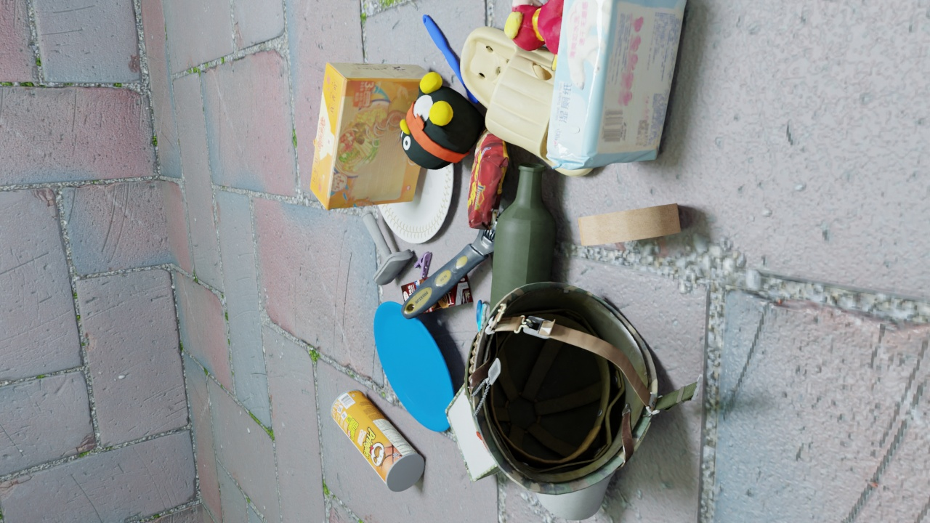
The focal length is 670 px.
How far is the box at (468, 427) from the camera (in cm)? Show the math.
Opposite edges: (454, 396), (487, 476)
Physical span ≈ 11.4 cm
Span in the image = sqrt((487 - 454)^2 + (476 - 396)^2) = 87 px
Distance = focal length * physical span / span in the image = 670 * 11.4 / 87 = 87.8 cm
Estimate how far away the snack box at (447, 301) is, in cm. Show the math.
Opposite edges: (404, 301), (470, 285)
Physical span ≈ 10.2 cm
Span in the image = sqrt((470 - 404)^2 + (301 - 285)^2) = 68 px
Distance = focal length * physical span / span in the image = 670 * 10.2 / 68 = 100.5 cm
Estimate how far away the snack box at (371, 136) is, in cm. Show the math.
Opposite edges: (362, 63), (362, 206)
Physical span ≈ 20.3 cm
Span in the image = 206 - 63 = 143 px
Distance = focal length * physical span / span in the image = 670 * 20.3 / 143 = 95.1 cm
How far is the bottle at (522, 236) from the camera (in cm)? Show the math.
Opposite edges: (539, 165), (491, 309)
Physical span ≈ 18.0 cm
Span in the image = sqrt((539 - 491)^2 + (309 - 165)^2) = 152 px
Distance = focal length * physical span / span in the image = 670 * 18.0 / 152 = 79.3 cm
